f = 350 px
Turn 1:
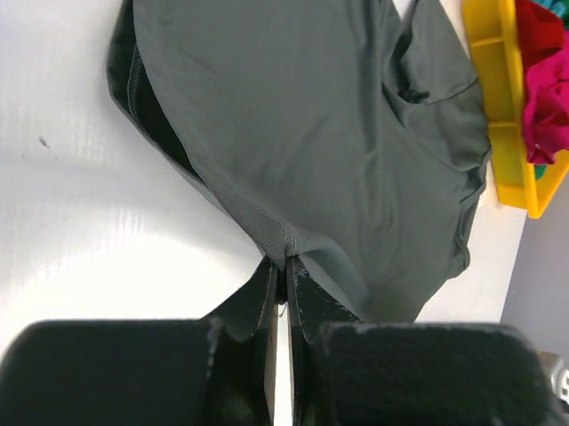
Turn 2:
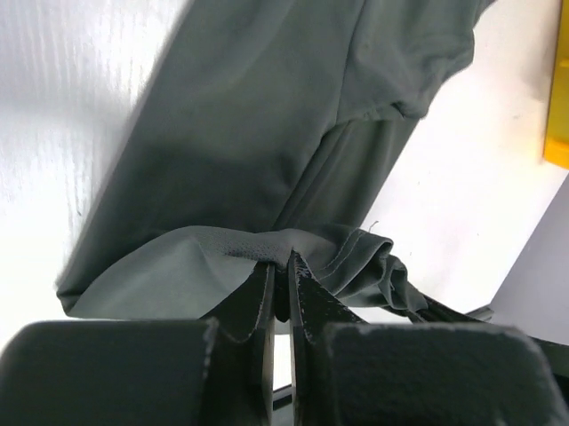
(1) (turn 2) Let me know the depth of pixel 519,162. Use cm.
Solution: 46 cm
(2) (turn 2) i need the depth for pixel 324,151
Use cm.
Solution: 25 cm
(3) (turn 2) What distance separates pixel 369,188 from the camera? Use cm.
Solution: 30 cm
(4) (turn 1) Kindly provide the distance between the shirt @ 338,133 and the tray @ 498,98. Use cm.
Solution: 29 cm
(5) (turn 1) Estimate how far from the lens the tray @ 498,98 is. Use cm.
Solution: 48 cm
